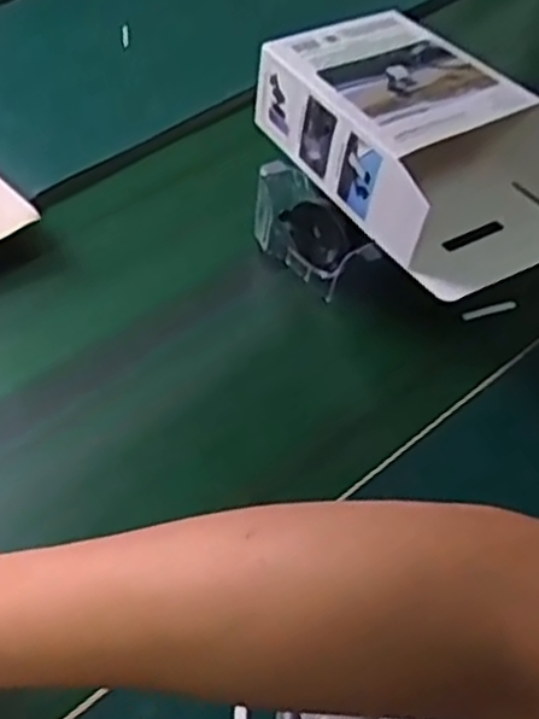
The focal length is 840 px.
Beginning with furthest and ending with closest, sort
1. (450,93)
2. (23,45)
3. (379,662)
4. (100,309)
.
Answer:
(23,45), (100,309), (450,93), (379,662)

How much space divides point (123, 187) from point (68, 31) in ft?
1.05

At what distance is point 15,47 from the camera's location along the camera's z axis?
945mm

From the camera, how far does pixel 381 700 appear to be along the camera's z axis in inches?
10.48

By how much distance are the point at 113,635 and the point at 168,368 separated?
49.0cm

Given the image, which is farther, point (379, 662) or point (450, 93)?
point (450, 93)

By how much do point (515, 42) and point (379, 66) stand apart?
16.62 inches

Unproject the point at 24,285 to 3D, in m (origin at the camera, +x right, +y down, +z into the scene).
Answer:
(-0.231, -0.070, 0.780)

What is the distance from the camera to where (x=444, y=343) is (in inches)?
26.88

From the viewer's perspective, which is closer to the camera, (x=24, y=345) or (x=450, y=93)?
(x=450, y=93)

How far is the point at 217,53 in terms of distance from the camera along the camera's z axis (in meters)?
0.96

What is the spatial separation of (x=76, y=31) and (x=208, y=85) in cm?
17.6

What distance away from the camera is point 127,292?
76.4 centimetres

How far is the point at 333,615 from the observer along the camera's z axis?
0.25 metres

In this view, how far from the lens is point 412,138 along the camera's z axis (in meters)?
0.62

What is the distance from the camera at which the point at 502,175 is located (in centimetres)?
69.5

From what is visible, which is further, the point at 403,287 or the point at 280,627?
the point at 403,287

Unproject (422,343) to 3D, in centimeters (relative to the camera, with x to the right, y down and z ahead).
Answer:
(11.9, -1.1, 67.9)

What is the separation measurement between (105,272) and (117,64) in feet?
0.99

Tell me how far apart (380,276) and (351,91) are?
13.9cm

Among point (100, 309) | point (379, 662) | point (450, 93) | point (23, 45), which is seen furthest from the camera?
point (23, 45)

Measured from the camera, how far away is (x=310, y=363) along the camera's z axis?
71.9 centimetres

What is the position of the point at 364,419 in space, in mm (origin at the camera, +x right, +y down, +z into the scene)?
(78, 51, 706)
